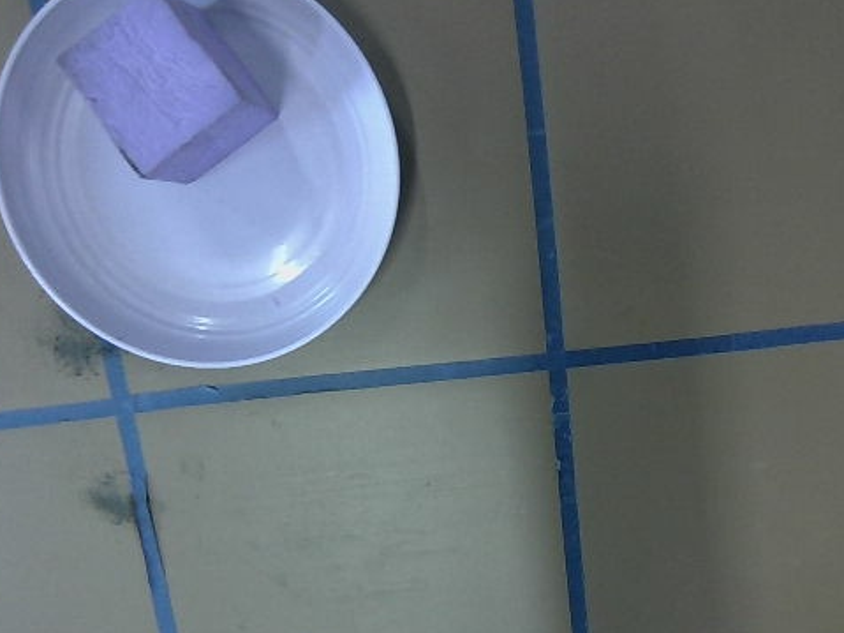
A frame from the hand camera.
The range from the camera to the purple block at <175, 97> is 35.6 centimetres.
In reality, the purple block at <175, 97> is 6.9 centimetres wide.
